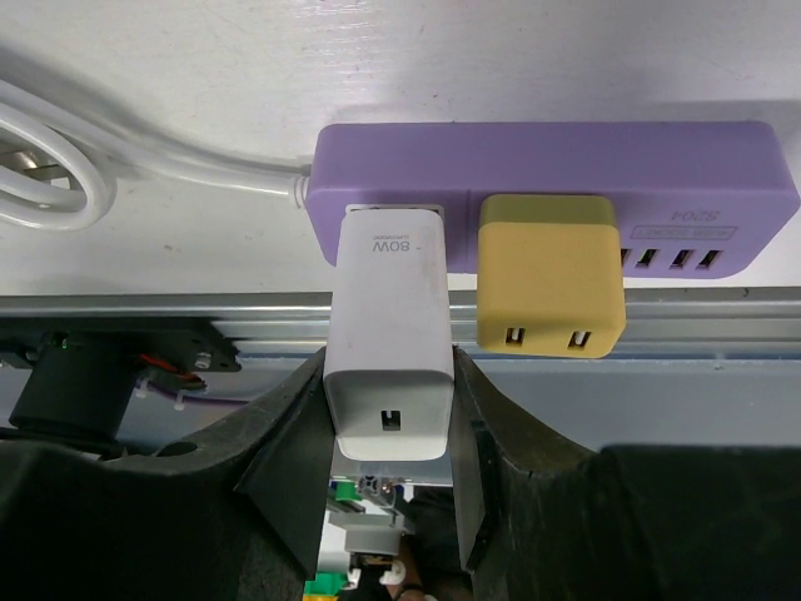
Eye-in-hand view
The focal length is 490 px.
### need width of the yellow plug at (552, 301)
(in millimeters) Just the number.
39

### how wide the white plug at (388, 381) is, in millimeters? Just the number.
29

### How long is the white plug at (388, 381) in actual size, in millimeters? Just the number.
72

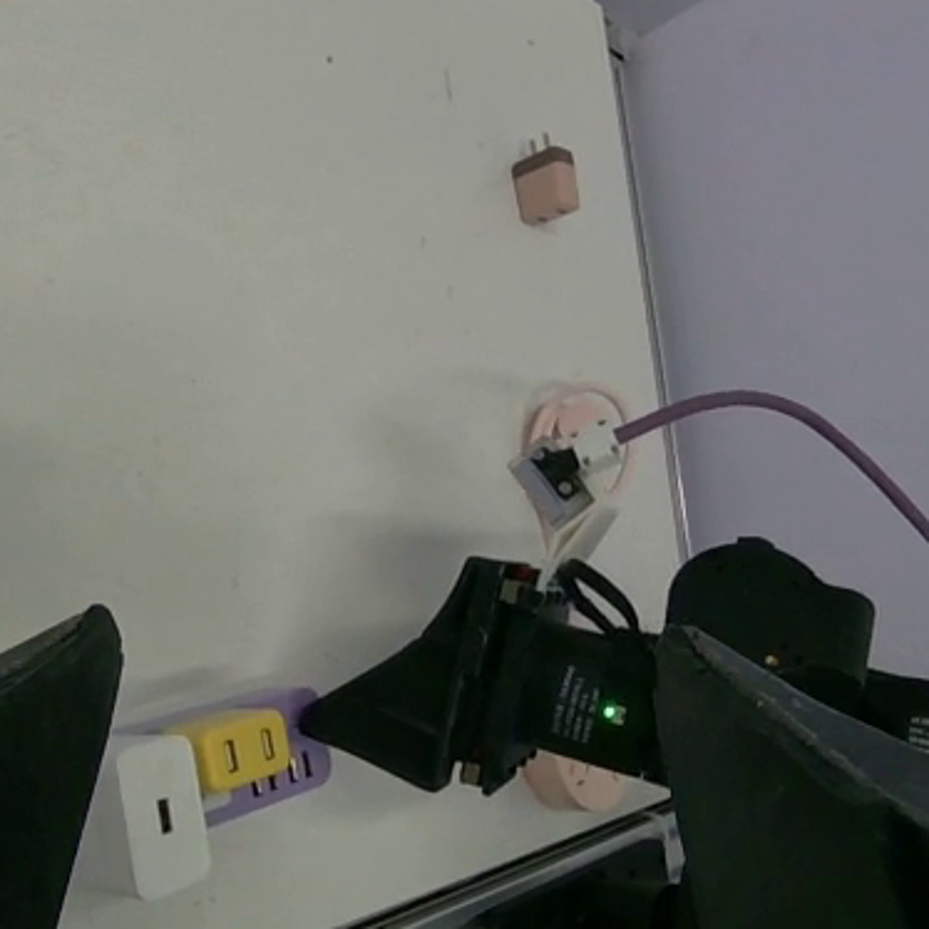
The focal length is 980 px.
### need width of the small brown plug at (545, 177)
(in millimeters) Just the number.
45

